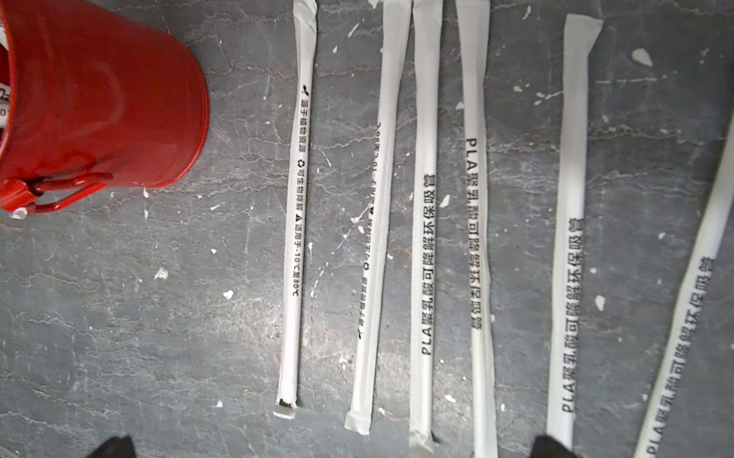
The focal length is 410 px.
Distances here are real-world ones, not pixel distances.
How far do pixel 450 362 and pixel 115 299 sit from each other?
0.753 ft

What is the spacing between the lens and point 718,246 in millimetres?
191

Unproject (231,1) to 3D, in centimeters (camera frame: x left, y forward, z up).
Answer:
(7.9, 22.8, 12.3)

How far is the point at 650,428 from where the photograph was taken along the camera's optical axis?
0.20 meters

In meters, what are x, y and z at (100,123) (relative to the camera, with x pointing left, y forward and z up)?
(0.118, 0.170, 0.043)

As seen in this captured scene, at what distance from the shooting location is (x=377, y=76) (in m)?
0.21

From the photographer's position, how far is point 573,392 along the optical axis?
211 millimetres

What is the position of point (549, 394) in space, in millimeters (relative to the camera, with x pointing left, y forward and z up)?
(-91, 214, -78)

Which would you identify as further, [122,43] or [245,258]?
[245,258]

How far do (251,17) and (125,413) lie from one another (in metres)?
0.27

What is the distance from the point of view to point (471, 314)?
0.22m

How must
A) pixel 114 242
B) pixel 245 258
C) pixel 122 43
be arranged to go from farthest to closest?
pixel 114 242 → pixel 245 258 → pixel 122 43

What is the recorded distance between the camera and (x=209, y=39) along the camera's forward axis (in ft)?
0.77

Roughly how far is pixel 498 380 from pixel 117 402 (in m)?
0.26

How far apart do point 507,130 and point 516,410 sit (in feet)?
0.44

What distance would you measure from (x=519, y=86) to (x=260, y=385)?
0.716 ft

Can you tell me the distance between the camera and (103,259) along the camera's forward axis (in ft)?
0.90

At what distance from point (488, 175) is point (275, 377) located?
0.17m

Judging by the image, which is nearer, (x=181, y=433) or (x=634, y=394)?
(x=634, y=394)

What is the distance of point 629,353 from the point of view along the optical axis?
0.20 metres

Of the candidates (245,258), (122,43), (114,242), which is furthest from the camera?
(114,242)

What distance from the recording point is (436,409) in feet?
0.76

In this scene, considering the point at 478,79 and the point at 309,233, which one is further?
the point at 309,233
